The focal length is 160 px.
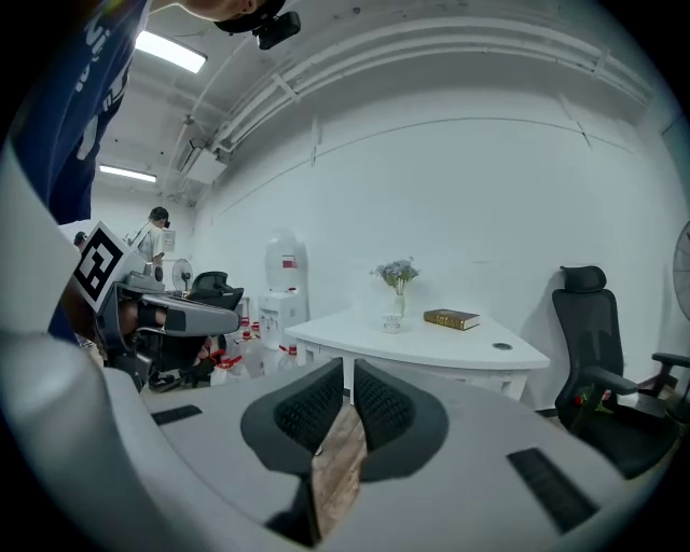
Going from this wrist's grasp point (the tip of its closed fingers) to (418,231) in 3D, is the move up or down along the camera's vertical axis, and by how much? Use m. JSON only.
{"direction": "up", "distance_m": 0.354}

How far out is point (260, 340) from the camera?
4.338 feet

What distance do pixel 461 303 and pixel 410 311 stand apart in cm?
32.9

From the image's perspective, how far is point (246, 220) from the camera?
1993 millimetres

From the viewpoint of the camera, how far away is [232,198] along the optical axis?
2277mm

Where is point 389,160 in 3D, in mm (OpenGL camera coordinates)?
(333, 913, -1094)

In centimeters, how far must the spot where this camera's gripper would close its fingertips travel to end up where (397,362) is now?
43.3

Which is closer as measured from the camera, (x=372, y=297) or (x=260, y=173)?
(x=372, y=297)

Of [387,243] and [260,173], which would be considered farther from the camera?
[260,173]

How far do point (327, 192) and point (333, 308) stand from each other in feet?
3.336

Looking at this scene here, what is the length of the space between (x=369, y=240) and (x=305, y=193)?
85.6 centimetres

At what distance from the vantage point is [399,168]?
1.061m

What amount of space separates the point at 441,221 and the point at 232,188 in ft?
10.578

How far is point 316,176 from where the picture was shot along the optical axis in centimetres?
142.4

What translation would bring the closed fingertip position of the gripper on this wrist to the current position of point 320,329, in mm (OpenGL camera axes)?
(-109, -179, -587)

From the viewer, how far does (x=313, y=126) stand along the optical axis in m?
1.452

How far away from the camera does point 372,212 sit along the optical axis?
1.155 meters

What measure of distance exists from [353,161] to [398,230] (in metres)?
0.769

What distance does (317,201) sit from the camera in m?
1.403

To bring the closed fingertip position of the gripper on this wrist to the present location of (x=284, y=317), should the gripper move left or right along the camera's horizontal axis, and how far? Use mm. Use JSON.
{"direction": "left", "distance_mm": 481}

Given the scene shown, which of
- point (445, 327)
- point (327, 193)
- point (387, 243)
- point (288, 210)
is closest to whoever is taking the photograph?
point (445, 327)

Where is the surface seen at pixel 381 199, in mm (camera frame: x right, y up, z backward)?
(251, 568, -1125)

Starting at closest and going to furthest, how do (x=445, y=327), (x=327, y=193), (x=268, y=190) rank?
(x=445, y=327), (x=327, y=193), (x=268, y=190)

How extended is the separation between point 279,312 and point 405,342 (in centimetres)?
95.2

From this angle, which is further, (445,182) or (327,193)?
(327,193)

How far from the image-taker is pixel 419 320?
0.807 m

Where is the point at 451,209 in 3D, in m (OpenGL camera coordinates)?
(0.671, 0.433, -0.904)
